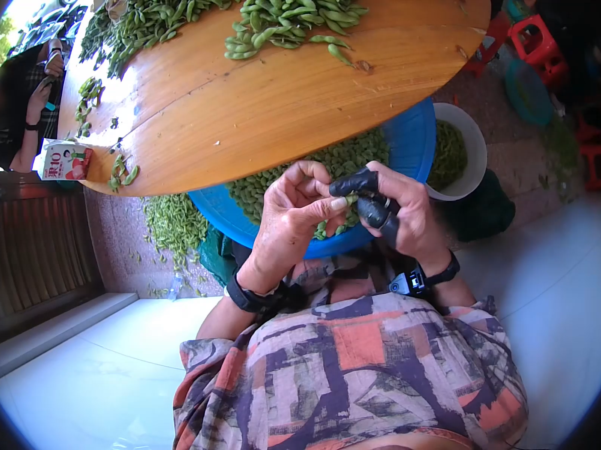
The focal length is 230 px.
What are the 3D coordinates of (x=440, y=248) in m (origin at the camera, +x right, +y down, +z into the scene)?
(0.158, 0.029, 0.227)

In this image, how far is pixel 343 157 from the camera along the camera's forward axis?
380mm

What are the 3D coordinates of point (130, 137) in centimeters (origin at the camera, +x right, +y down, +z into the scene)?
(-25.7, -13.0, 26.0)

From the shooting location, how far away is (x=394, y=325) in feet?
0.739

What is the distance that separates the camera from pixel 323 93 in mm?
226

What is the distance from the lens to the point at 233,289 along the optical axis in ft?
0.898

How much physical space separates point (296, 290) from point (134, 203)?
4.195 ft

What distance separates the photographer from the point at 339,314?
257 mm

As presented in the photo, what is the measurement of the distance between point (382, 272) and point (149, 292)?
55.46 inches

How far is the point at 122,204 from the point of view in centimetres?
111.9

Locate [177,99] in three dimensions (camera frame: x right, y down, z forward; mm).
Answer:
(-165, -167, 243)

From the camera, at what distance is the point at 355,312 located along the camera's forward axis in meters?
0.253

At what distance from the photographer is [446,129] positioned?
0.647m

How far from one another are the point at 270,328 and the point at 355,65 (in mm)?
328

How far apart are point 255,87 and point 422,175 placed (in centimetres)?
24.9

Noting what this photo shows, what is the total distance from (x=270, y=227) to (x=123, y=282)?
154.4 centimetres

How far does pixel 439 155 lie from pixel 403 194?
26.47 inches

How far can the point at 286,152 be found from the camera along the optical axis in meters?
0.243
